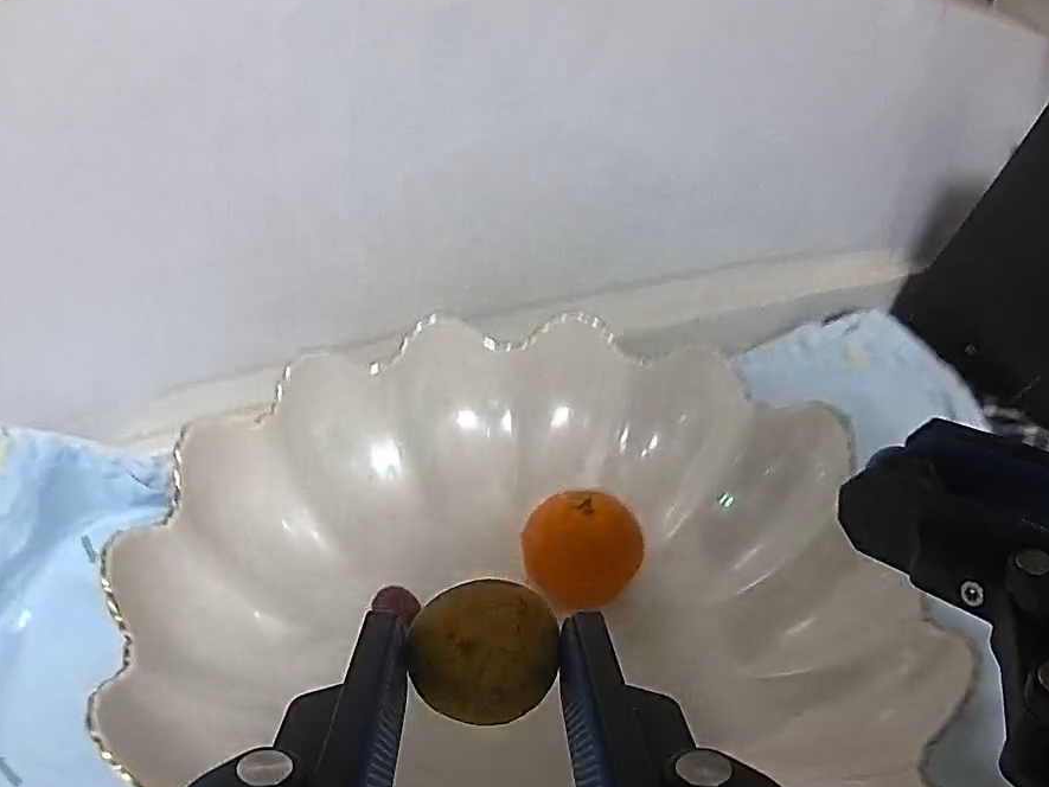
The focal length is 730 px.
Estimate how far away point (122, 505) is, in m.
0.298
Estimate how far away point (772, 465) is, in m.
0.286
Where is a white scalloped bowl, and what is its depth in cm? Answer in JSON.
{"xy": [803, 659], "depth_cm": 24.2}
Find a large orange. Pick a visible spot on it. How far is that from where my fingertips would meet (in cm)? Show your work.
Where the fingertips would meet: at (480, 636), depth ≈ 13.1 cm
Large orange: at (580, 537), depth ≈ 26.7 cm
Ahead = object depth - fingertip depth = 26.7 - 13.1 = 13.6 cm
Right of the fingertips ≈ 3.7 cm
Down from the fingertips ≈ -0.1 cm
Straight-line distance = √(ahead² + right² + down²) = √(13.6² + 3.7² + (-0.1)²) = 14.1 cm
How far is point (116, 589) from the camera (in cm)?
20.9
